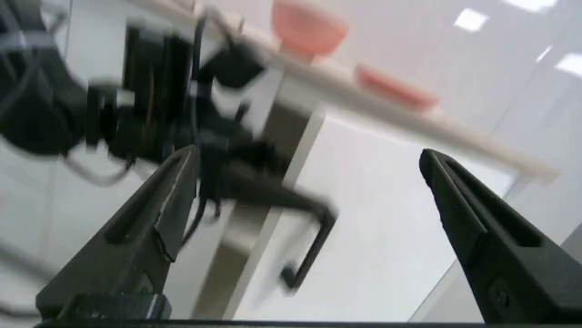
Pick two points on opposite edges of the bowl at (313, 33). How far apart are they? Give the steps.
Physical size ≈ 12.5 cm
Edge pixels: (272, 15), (338, 45)
Size in the image = sqrt((338 - 272)^2 + (45 - 15)^2) = 72 px
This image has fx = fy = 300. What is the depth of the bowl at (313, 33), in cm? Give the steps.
Distance = focal length * physical size / size in the image = 300 * 12.5 / 72 = 52.1 cm
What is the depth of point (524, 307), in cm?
7.0
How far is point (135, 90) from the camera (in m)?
0.247
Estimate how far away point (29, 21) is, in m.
0.245
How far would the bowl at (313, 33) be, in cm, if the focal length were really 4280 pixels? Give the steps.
Distance = focal length * physical size / size in the image = 4280 * 12.5 / 72 = 743.1 cm
